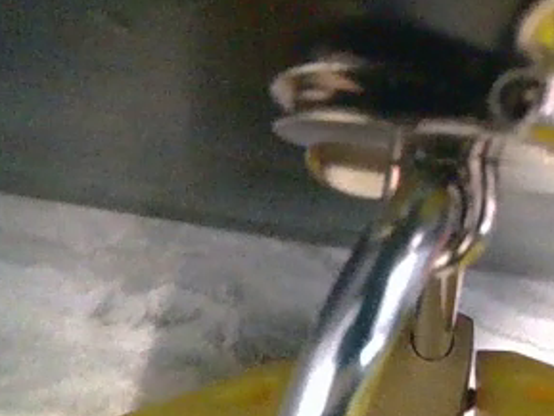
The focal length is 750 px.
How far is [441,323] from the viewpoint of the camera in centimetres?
8.4

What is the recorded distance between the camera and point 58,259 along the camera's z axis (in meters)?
0.093

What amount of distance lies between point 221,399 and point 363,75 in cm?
4.3

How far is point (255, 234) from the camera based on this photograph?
104mm

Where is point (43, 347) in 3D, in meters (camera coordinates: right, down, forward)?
(-0.026, 0.015, 0.091)

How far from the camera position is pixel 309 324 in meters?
0.106

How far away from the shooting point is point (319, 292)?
10.7cm

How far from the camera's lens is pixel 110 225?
0.096 meters

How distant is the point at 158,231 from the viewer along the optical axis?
98mm

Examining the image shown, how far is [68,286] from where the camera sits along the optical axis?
0.093 meters

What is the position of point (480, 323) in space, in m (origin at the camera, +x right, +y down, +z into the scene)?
(0.032, 0.018, 0.119)

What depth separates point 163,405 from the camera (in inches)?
3.21

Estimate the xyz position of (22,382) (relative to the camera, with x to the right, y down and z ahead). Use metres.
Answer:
(-0.028, 0.019, 0.090)
